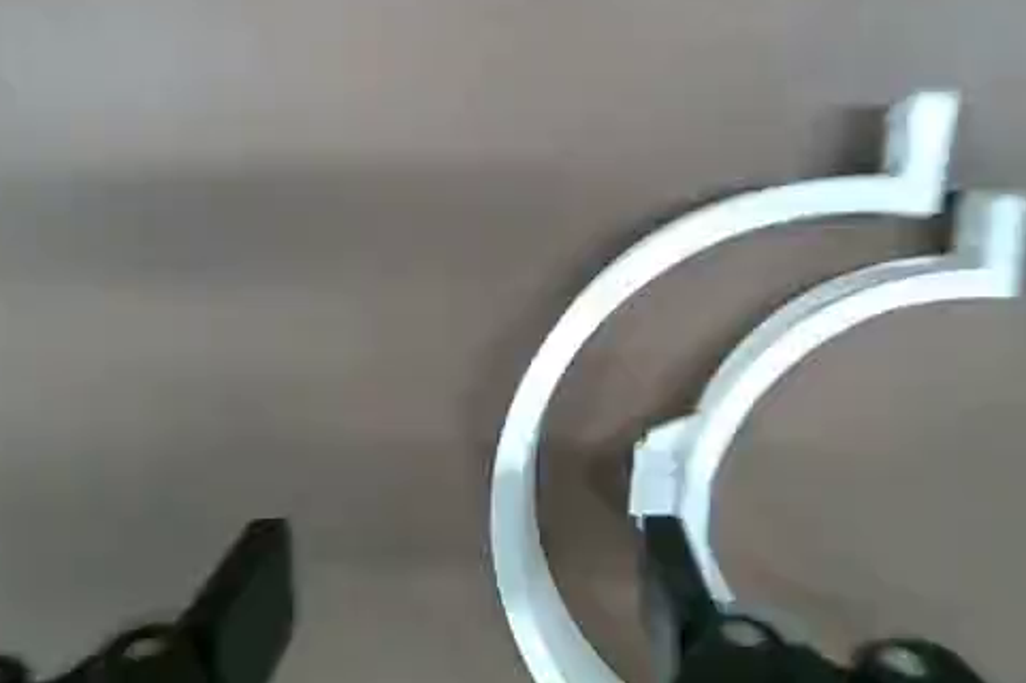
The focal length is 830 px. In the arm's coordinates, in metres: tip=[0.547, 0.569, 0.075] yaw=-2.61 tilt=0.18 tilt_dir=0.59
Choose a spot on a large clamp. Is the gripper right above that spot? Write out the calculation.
Large clamp: at (519, 459)
Going straight down, the gripper lands at: (509, 461)
Offset right in the picture: about 0.002 m
Offset up in the picture: about 0.000 m
Picture right, in the arm's axes = (cos(yaw), sin(yaw)) = (cos(-2.61), sin(-2.61)) = (-0.862, -0.507)
Picture up, in the arm's axes = (-sin(yaw), cos(yaw)) = (0.507, -0.862)
Move = offset right * picture right + offset up * picture up = 0.002 * (-0.862, -0.507) + 0.000 * (0.507, -0.862) = (-0.002, -0.001) m
Goal = tip + move = (0.547, 0.569) + (-0.002, -0.001) = (0.545, 0.568) m
Distance to move = sqrt((-0.002)^2 + (-0.001)^2) = 0.002 m
Lined up (within 0.02 m)? 0.002 < 0.02, so yes
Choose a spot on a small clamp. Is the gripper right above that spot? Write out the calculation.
Small clamp: at (811, 323)
Going straight down, the gripper lands at: (509, 461)
Offset right in the picture: about 0.066 m
Offset up in the picture: about 0.034 m
Picture right, in the arm's axes = (cos(yaw), sin(yaw)) = (cos(-2.61), sin(-2.61)) = (-0.862, -0.507)
Picture up, in the arm's axes = (-sin(yaw), cos(yaw)) = (0.507, -0.862)
Move = offset right * picture right + offset up * picture up = 0.066 * (-0.862, -0.507) + 0.034 * (0.507, -0.862) = (-0.040, -0.063) m
Goal = tip + move = (0.547, 0.569) + (-0.040, -0.063) = (0.507, 0.506) m
Distance to move = sqrt((-0.040)^2 + (-0.063)^2) = 0.075 m
Lined up (within 0.02 m)? 0.075 >= 0.02, so no
